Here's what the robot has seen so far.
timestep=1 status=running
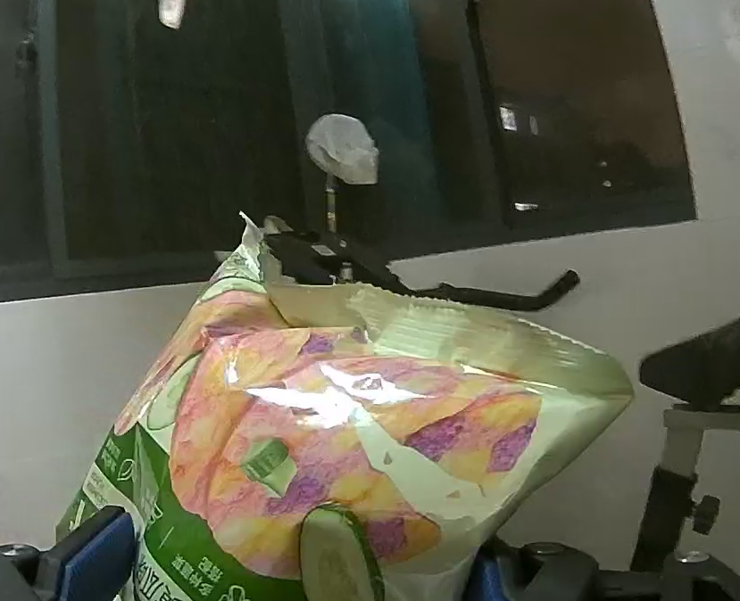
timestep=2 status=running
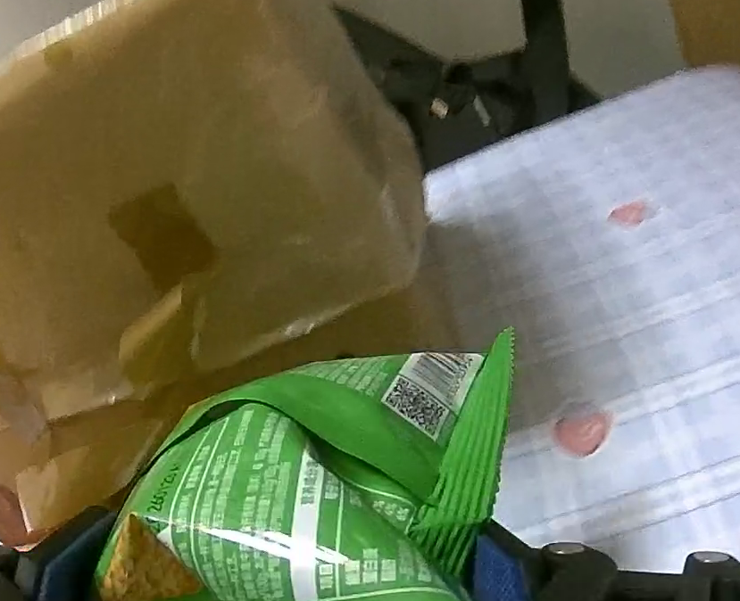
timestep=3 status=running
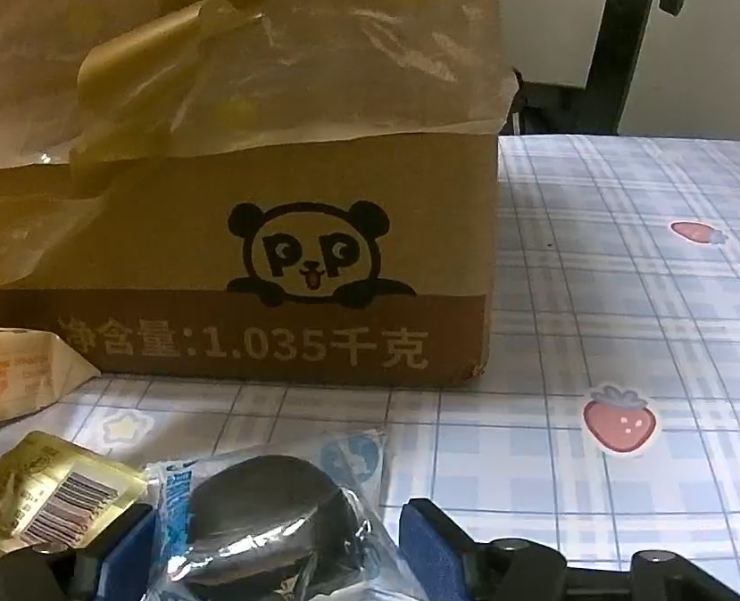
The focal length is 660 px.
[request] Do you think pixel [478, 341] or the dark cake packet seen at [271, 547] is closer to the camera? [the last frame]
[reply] The dark cake packet seen at [271, 547] is the nearer one.
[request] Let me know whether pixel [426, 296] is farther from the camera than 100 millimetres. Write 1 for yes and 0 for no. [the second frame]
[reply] 1
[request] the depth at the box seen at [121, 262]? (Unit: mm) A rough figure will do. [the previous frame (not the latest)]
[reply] About 229 millimetres from the camera.
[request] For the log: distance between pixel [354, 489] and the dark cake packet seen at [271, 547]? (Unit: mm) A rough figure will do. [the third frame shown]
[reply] Roughly 25 millimetres in a straight line.
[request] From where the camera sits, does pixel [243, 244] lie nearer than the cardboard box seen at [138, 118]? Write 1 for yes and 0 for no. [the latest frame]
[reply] 0
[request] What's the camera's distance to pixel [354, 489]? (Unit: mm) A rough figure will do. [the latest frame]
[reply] I'd estimate 142 millimetres.
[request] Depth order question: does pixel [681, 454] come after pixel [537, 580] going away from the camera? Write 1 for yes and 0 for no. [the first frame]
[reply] 1
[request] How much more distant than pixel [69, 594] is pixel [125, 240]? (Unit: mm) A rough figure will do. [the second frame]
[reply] Something like 130 millimetres.
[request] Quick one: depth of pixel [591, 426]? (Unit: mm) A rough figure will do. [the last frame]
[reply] Its depth is about 198 millimetres.
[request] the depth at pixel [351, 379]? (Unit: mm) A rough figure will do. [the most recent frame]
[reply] Close to 217 millimetres.
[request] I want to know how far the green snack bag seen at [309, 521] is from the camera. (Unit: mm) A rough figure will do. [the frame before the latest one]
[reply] The camera is 100 millimetres from the green snack bag seen at [309, 521].
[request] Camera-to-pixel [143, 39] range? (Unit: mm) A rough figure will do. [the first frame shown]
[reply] The depth is 1471 millimetres.
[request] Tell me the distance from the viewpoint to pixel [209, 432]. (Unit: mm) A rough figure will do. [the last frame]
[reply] 204 millimetres.
